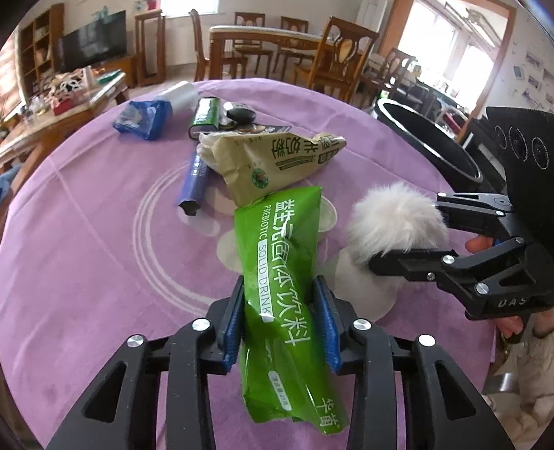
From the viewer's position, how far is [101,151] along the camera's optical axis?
0.191m

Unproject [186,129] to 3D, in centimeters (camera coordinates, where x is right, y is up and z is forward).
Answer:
(-10.7, 11.4, 23.0)

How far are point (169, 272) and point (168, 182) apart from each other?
0.286 feet

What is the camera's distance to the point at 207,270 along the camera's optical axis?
13.2 cm

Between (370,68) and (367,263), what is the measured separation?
356.6 cm

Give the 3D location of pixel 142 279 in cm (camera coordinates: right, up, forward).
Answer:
(-8.6, -3.4, 11.9)

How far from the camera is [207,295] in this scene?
0.122 m

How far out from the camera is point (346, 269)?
135 millimetres

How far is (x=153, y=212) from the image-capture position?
15.3cm

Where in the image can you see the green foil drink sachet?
(277,278)

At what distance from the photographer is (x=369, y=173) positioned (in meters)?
0.229

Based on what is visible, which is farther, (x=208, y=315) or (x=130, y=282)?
(x=130, y=282)

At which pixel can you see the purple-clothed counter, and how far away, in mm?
(98, 242), 128 mm

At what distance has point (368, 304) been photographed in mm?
124

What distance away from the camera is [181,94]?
245 millimetres

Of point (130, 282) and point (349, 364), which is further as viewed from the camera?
point (130, 282)

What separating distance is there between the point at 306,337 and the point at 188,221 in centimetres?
11.5

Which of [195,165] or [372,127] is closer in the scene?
[195,165]

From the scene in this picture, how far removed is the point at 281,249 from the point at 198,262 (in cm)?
6.2
